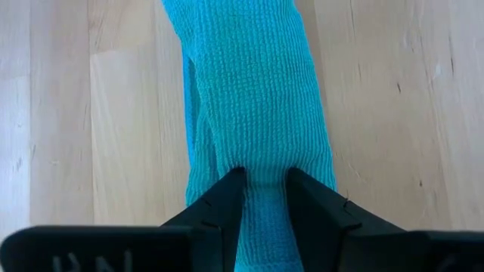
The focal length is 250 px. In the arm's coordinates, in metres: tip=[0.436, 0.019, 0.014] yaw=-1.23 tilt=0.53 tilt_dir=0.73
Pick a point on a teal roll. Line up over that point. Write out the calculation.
Teal roll: pixel (260, 163)
Going straight down, the gripper lands at: (266, 181)
Offset right in the picture ≈ -0.001 m
Offset up in the picture ≈ 0.008 m
Picture right, in the arm's axes = (cos(yaw), sin(yaw)) = (cos(-1.23), sin(-1.23)) = (0.334, -0.942)
Picture up, in the arm's axes = (-sin(yaw), cos(yaw)) = (0.942, 0.334)
Move = offset right × picture right + offset up × picture up = -0.001 × (0.334, -0.942) + 0.008 × (0.942, 0.334) = (0.007, 0.004) m
Target = tip + move = (0.436, 0.019) + (0.007, 0.004) = (0.443, 0.023) m
Distance to move = √(0.007² + 0.004²) = 0.008 m
Already lined up (within 0.02 m)? 0.008 < 0.02, so yes
